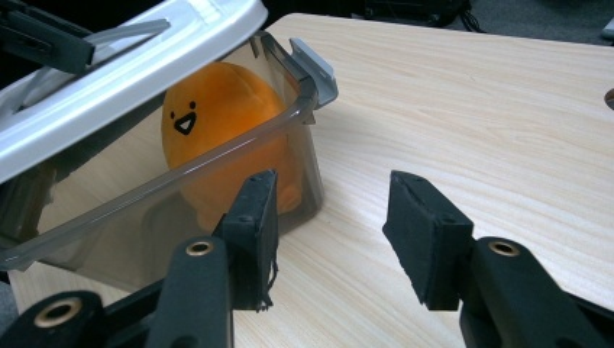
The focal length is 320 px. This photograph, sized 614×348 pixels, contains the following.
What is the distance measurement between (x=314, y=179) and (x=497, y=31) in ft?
5.25

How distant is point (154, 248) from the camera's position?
0.24m

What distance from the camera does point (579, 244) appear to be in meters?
0.22

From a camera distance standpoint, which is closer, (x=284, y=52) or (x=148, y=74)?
(x=148, y=74)

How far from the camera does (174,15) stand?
24.3 cm

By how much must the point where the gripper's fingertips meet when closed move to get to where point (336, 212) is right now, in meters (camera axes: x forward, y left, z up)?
(0.182, -0.019, -0.030)

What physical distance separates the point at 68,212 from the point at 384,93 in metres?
0.35

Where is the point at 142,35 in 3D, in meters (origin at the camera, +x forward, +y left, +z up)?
(0.217, 0.114, 0.096)

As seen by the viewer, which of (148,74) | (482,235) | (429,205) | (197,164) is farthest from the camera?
(482,235)

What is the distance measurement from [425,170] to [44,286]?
409 mm

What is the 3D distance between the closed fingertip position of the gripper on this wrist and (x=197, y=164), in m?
0.11

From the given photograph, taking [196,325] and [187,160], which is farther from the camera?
[187,160]

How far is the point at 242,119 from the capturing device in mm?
236

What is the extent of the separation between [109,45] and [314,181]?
0.593 feet

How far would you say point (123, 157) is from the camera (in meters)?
0.34

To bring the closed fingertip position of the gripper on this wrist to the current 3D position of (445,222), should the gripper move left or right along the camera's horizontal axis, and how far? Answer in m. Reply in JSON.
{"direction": "right", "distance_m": 0.023}

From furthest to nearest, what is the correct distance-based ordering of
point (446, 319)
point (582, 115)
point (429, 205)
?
point (582, 115)
point (446, 319)
point (429, 205)

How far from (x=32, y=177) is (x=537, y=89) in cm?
48.5

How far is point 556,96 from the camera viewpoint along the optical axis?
1.036 feet

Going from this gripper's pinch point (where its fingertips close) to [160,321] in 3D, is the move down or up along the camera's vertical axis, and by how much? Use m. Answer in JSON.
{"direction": "down", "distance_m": 0.017}

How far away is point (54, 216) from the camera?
26.0cm

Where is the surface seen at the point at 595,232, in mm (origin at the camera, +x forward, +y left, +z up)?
(225, -209, -43)

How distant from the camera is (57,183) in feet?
0.92

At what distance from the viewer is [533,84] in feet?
1.10

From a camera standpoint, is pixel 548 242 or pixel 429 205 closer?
pixel 429 205

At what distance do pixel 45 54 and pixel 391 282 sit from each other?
0.28 m

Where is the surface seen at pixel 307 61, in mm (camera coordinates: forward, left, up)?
(262, -1, 93)
